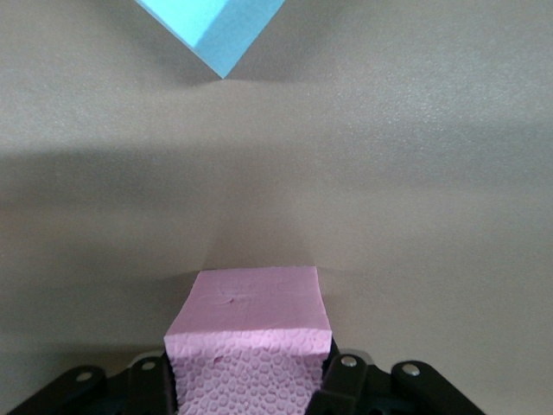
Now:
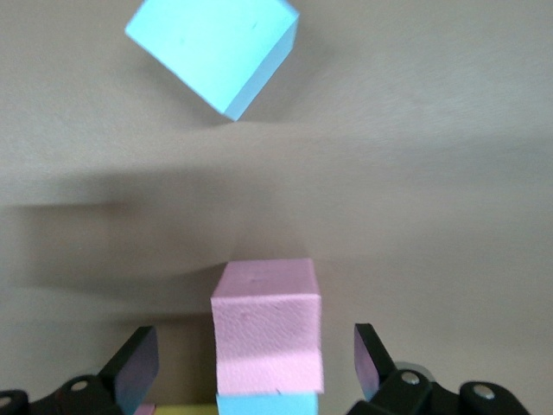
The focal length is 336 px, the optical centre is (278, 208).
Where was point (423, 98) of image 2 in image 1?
[494, 54]
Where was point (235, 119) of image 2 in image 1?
[222, 75]
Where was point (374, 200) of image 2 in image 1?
[415, 198]
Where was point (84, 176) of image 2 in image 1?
[4, 154]
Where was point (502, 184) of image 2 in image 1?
out of view
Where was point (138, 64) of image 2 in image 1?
out of view
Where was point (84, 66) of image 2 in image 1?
out of view
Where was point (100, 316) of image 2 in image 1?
[33, 348]
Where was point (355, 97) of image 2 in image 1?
[396, 49]
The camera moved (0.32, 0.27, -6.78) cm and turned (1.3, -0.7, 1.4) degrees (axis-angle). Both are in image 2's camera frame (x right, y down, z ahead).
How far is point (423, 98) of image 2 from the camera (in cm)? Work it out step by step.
Match in image 1: (494, 54)
Lens distortion: small
With the camera's turn undone = (494, 54) rotated by (-1.3, 0.7, -1.4) degrees = (494, 57)
Disparity in x = 494 − 423 = 71 px
Pixels from centre = 494 − 278 = 216 px
Depth = (focal length × move right − pixels from centre × move ahead) ÷ disparity = (336 × 0.32 − 216 × (-6.78)) ÷ 71 = (107.52 − (-1464.48)) ÷ 71 = 1572 ÷ 71 = 22.1 cm
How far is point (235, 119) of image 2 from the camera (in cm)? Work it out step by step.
Match in image 1: (222, 75)
Lens distortion: small
With the camera's turn undone = (222, 75) rotated by (-1.3, 0.7, -1.4) degrees = (224, 85)
Disparity in y = 85 − 119 = -34 px
Pixels from centre = 85 − 208 = -123 px
Depth = (focal length × move down − pixels from centre × move ahead) ÷ disparity = (336 × 0.27 − (-123) × (-6.78)) ÷ (-34) = (90.72 − 833.94) ÷ (-34) = -743.22 ÷ (-34) = 21.9 cm
